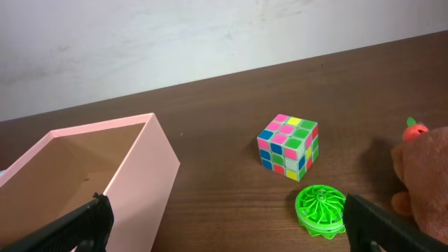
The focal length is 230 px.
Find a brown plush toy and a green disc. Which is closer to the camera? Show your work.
Brown plush toy: pixel (423, 178), depth ≈ 19.6 cm
Green disc: pixel (321, 209), depth ≈ 22.2 cm
Depths: 19.6 < 22.2
Closer to the camera: brown plush toy
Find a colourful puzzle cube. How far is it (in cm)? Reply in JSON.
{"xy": [288, 145], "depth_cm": 26.3}
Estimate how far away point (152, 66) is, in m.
0.62
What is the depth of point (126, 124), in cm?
33.3
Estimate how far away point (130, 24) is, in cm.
56.2
